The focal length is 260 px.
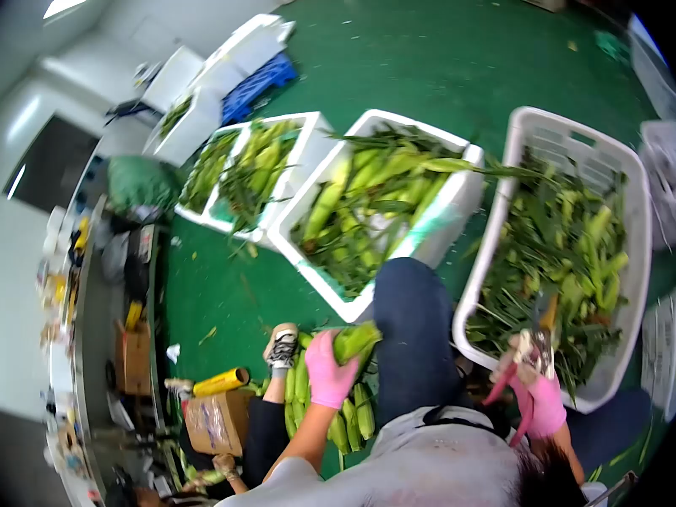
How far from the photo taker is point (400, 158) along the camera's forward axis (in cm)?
75.4

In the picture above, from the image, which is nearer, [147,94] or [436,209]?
[436,209]

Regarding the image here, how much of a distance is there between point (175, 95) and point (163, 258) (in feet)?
4.888

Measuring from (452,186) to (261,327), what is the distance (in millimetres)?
1031

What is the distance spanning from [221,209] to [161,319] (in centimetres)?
141.8

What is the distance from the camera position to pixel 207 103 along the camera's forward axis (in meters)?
1.660

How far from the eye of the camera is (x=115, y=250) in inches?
70.27

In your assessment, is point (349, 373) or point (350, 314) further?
point (350, 314)

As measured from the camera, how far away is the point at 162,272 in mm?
1906

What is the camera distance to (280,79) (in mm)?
1672

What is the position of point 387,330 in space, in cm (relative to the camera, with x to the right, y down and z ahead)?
(9.4, 14.4, 47.0)

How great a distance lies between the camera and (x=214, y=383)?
111.7 cm

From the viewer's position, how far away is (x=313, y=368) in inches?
17.49

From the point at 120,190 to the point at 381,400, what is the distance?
231.1 cm

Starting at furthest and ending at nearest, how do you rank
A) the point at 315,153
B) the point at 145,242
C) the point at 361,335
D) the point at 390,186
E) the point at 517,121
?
the point at 145,242, the point at 315,153, the point at 390,186, the point at 517,121, the point at 361,335

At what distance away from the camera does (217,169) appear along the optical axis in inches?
47.40

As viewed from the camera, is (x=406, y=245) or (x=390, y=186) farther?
(x=390, y=186)

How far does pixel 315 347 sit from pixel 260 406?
0.727 m

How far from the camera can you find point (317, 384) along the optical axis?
430 millimetres

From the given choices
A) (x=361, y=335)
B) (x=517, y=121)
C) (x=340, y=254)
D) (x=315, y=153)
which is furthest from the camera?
(x=315, y=153)

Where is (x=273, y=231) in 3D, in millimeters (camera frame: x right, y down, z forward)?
(-219, -74, 863)

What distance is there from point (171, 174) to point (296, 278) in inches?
66.33

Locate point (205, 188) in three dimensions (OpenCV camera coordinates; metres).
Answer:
(-0.690, -0.343, 1.202)
